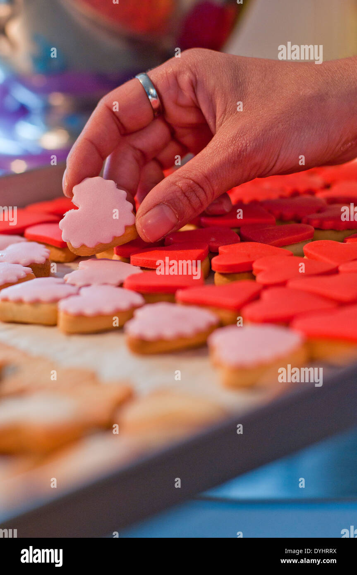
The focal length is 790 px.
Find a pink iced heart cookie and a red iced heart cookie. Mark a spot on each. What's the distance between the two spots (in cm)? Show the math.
Pink iced heart cookie: at (254, 353), depth ≈ 36.4 cm
Red iced heart cookie: at (284, 306), depth ≈ 40.4 cm
Gap in the image plane ≈ 2.8 cm
Depth gap = 40.4 - 36.4 = 4.0 cm
Distance = sqrt(gap in the image plane^2 + depth gap^2) = sqrt(2.8^2 + 4.0^2) = 4.9 cm
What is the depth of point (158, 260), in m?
0.49
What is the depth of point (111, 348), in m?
0.41
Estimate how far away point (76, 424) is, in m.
0.34
